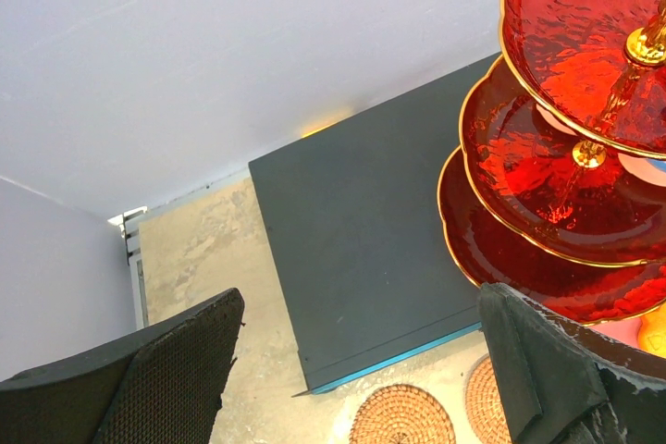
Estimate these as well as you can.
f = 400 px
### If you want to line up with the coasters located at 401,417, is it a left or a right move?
right

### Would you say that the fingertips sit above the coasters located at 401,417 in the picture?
yes

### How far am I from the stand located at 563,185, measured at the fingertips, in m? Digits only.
0.203

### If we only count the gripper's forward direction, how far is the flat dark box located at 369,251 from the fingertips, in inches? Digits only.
7.4

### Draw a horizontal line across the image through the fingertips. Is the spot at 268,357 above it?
no

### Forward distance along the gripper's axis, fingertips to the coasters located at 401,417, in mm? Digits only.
46

